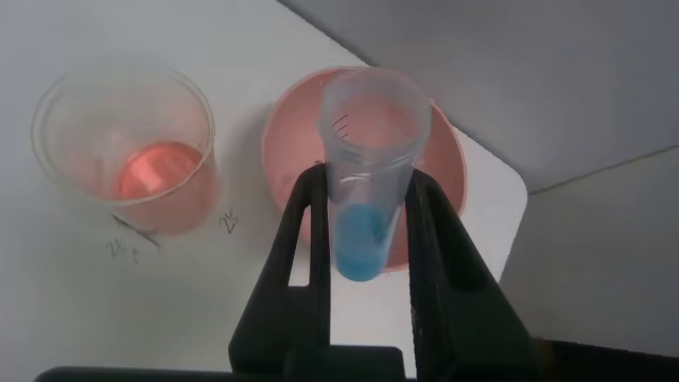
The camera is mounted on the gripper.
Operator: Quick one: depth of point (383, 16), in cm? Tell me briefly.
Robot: The camera sees point (383, 16) at a depth of 29.8 centimeters.
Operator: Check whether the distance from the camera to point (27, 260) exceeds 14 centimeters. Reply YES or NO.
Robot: YES
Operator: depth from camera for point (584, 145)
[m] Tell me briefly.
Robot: In camera coordinates, point (584, 145) has a depth of 0.298 meters.
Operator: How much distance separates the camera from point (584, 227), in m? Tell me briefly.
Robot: From the viewpoint of this photo, point (584, 227) is 0.379 meters away.
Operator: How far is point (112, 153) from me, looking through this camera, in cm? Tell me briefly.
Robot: From where the picture was taken, point (112, 153) is about 26.2 centimeters away.
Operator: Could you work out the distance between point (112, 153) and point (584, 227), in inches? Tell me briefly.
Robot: From point (112, 153) to point (584, 227) it is 18.4 inches.
